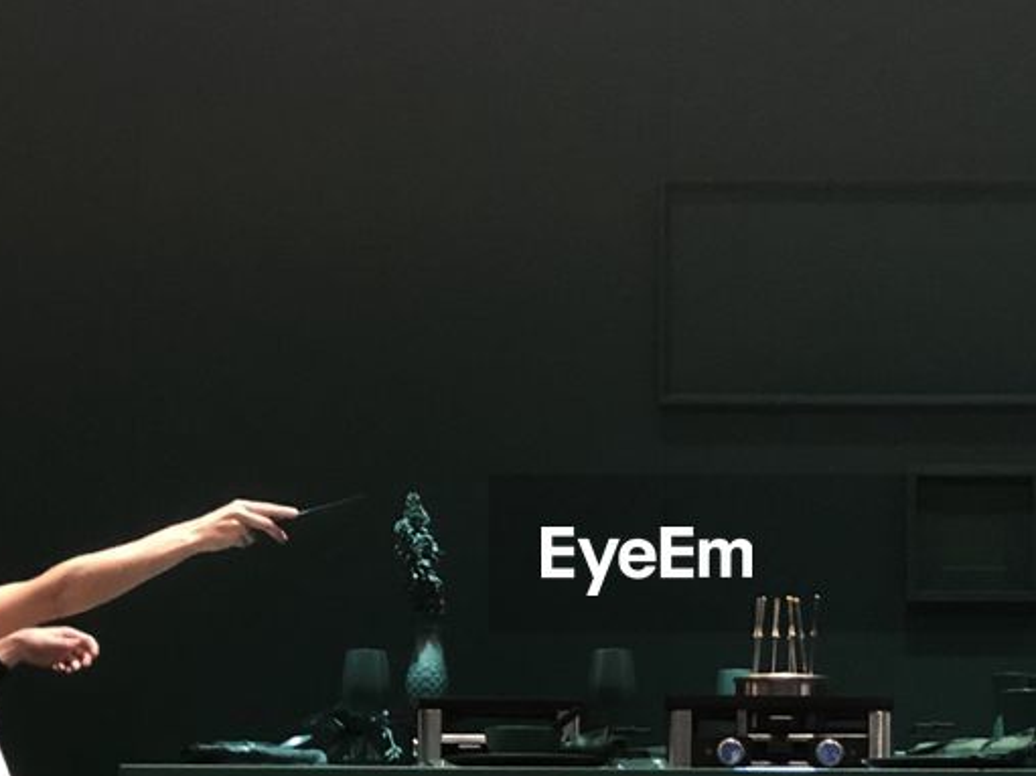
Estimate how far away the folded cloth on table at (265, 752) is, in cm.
433.2
